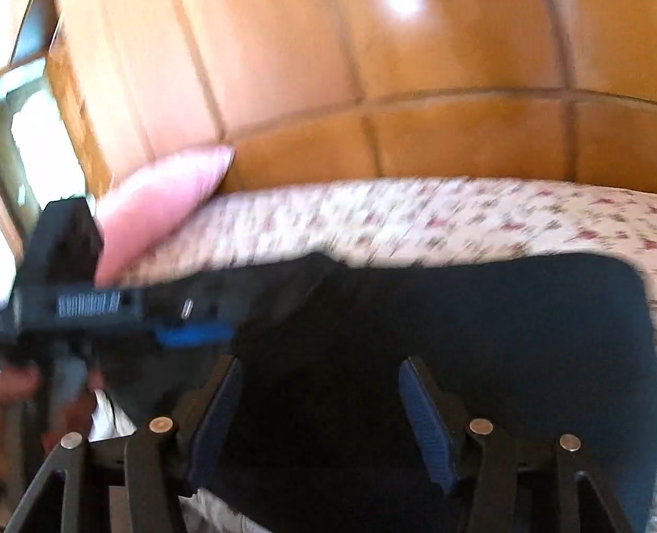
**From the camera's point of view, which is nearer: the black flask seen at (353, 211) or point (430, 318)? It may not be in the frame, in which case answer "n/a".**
n/a

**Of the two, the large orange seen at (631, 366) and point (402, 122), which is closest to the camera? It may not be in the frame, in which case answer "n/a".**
n/a

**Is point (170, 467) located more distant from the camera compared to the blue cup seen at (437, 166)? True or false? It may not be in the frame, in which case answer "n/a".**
n/a

